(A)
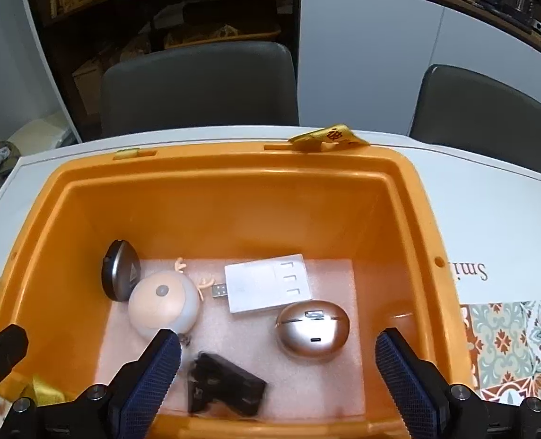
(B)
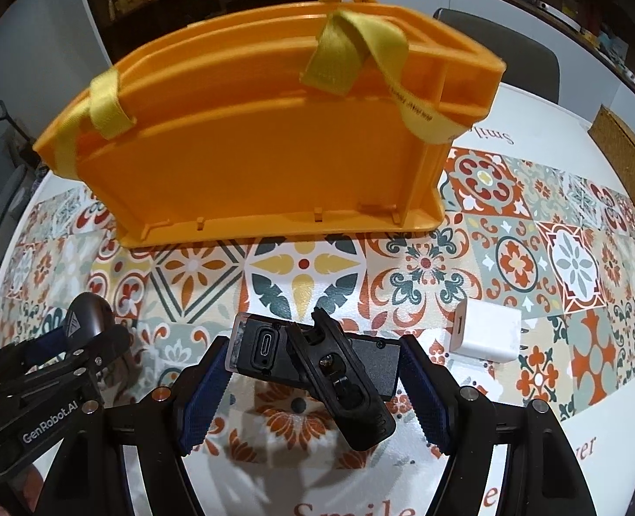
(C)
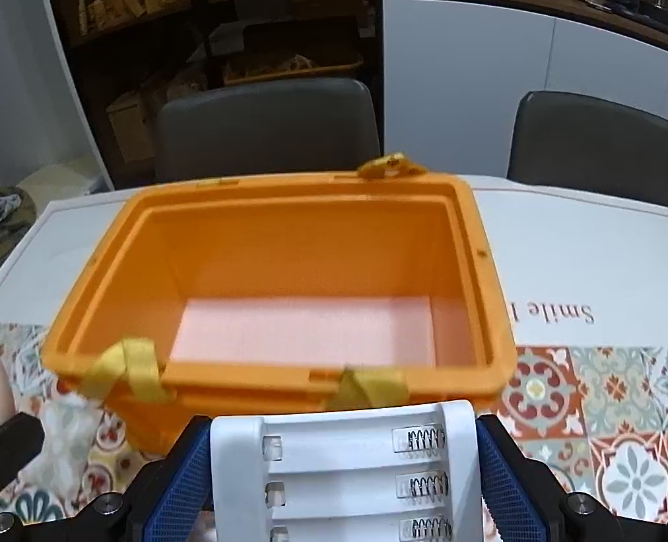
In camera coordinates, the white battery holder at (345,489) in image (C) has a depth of 3.9 in.
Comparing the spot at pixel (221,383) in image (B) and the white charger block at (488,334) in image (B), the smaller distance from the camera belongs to the spot at pixel (221,383) in image (B).
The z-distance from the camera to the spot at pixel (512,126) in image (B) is 11.6 in.
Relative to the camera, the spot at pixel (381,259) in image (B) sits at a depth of 7.8 in.
